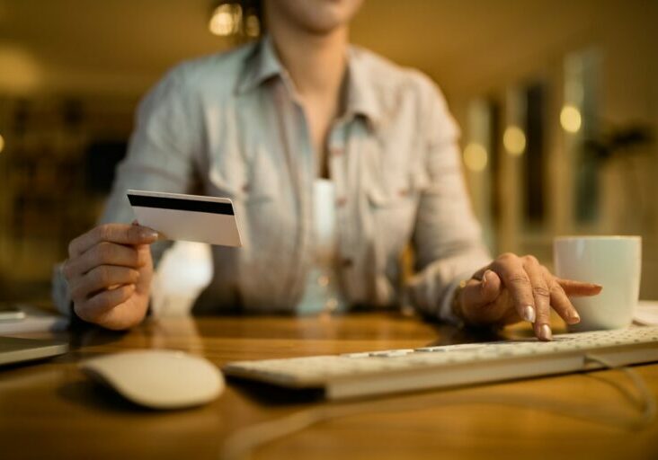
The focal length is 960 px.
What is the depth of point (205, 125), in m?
1.154
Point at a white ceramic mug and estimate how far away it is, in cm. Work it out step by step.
Location: (604, 272)
Edges: (588, 236), (618, 328)
Apparent size = sqrt((618 - 588)^2 + (328 - 236)^2) = 97 px
Physical size ≈ 8.6 cm
Distance = focal length * physical size / apparent size = 960 * 8.6 / 97 = 85.1 cm
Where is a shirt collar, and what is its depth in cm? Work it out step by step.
Location: (356, 78)
Edges: (246, 60), (376, 94)
Apparent size = sqrt((376 - 246)^2 + (94 - 60)^2) = 134 px
Physical size ≈ 16.8 cm
Distance = focal length * physical size / apparent size = 960 * 16.8 / 134 = 120.4 cm
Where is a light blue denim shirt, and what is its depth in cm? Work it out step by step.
Location: (276, 178)
Edges: (136, 128), (477, 232)
Apparent size = sqrt((477 - 136)^2 + (232 - 128)^2) = 357 px
Physical size ≈ 44.0 cm
Distance = focal length * physical size / apparent size = 960 * 44.0 / 357 = 118.3 cm
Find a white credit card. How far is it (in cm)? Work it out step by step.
Location: (187, 216)
Edges: (130, 203), (239, 231)
Apparent size = sqrt((239 - 130)^2 + (231 - 203)^2) = 113 px
Physical size ≈ 9.0 cm
Distance = focal length * physical size / apparent size = 960 * 9.0 / 113 = 76.5 cm
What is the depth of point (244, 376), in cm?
68.1
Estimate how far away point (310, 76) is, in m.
1.230
